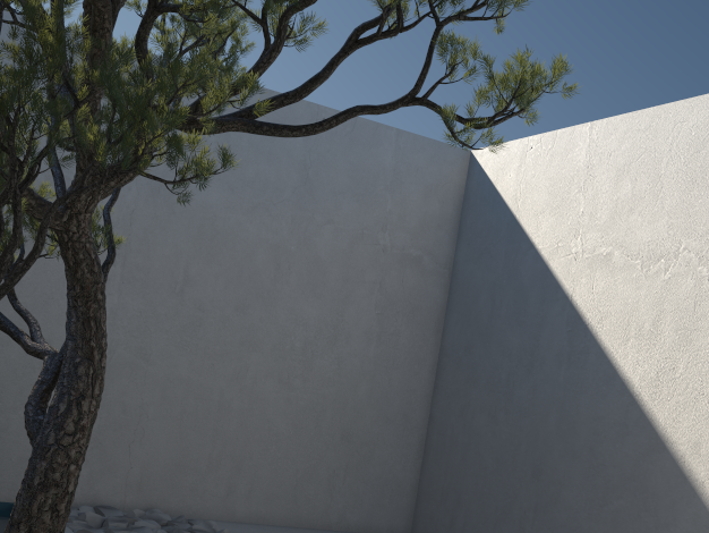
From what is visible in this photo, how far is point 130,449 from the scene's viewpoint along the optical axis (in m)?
5.98

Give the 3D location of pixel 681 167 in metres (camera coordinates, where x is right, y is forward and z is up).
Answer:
(1.72, 5.38, 0.52)

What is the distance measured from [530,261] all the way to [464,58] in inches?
153

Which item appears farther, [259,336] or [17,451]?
[259,336]

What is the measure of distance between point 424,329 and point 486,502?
4.41ft

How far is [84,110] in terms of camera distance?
2.58 meters

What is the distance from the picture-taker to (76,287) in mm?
3040

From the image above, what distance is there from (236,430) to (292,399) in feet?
1.43

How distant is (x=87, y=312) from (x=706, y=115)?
3591 millimetres

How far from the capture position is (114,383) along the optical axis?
5.95 m

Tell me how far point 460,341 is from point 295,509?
1.59 m

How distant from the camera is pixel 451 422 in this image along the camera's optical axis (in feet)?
22.1

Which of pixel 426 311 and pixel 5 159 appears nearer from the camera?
pixel 5 159

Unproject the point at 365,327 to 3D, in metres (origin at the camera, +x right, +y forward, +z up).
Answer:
(0.07, 6.76, -0.41)

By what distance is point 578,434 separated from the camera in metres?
5.62

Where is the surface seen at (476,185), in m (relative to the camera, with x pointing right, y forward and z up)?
(0.84, 7.06, 0.56)

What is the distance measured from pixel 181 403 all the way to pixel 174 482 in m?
0.49

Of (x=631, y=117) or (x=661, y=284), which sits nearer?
(x=661, y=284)

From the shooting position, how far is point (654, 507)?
501cm

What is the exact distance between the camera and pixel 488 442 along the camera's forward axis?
20.7 ft

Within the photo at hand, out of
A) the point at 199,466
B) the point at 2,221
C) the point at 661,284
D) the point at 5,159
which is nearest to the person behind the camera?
the point at 2,221

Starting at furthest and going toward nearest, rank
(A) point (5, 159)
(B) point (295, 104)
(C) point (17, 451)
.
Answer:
(B) point (295, 104), (C) point (17, 451), (A) point (5, 159)

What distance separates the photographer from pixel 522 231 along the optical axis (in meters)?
6.47
